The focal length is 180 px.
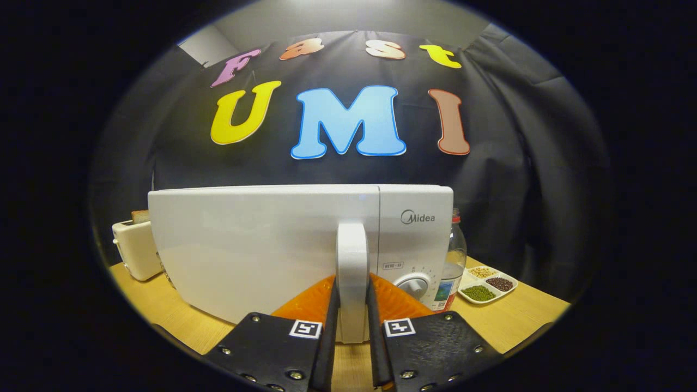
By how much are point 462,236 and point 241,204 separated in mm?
250

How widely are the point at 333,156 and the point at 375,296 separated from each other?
0.468 meters

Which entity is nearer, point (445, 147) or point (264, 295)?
point (264, 295)

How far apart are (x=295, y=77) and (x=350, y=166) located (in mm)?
480

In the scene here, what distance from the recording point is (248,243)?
0.136 m

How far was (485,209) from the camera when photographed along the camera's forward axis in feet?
1.700

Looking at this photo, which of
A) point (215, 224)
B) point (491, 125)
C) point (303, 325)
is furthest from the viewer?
point (491, 125)

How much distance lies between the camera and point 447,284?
169 millimetres

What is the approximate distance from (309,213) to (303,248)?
0.033 metres

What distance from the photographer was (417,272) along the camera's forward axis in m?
0.142

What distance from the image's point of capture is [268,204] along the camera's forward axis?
0.448ft

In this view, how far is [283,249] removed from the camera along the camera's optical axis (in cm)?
13.7

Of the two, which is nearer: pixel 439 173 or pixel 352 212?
pixel 352 212

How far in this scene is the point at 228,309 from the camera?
0.136 meters

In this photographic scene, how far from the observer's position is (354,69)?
520 mm

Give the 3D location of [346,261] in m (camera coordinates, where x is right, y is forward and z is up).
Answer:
(-0.001, 0.110, -0.050)

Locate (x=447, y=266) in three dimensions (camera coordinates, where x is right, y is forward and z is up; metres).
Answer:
(0.119, 0.175, -0.097)
